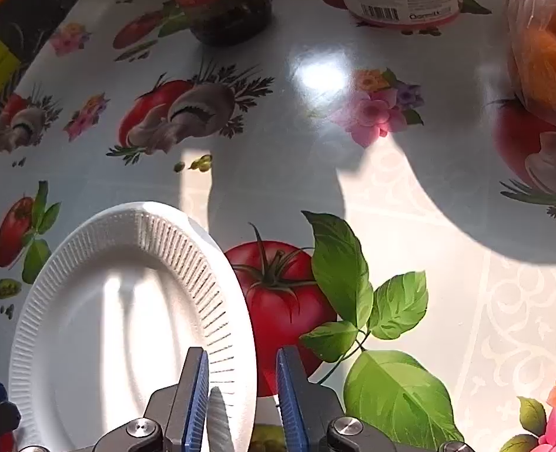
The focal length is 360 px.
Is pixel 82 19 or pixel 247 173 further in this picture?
pixel 82 19

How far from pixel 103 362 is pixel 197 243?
0.082 m

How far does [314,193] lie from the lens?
0.165m

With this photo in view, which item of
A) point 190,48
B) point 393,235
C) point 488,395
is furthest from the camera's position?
point 190,48

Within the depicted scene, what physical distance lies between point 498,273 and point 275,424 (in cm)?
10.6

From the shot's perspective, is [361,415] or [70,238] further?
[70,238]

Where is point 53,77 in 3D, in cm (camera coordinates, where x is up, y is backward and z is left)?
(18.4, -34.1, 25.6)

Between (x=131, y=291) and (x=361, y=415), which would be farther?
(x=131, y=291)

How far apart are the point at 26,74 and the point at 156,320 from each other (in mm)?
372

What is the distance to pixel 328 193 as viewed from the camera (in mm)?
163

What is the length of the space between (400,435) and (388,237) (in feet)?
0.254

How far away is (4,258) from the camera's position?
24.4 centimetres

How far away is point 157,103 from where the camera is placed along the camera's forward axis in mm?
247

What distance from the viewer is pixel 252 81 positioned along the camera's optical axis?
8.56 inches

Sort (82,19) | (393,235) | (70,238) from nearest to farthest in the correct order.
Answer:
(393,235) → (70,238) → (82,19)

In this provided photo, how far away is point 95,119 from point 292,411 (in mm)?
285

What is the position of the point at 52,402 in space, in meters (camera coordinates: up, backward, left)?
(-0.099, -0.158, 0.127)

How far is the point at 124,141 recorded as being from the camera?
23.9cm

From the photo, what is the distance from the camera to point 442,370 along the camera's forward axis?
0.114m

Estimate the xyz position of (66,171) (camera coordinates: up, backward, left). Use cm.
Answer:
(4.8, -25.5, 16.9)

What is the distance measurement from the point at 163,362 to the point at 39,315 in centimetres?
10.4

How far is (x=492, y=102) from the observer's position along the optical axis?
0.155 meters

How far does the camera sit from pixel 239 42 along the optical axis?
0.246 meters
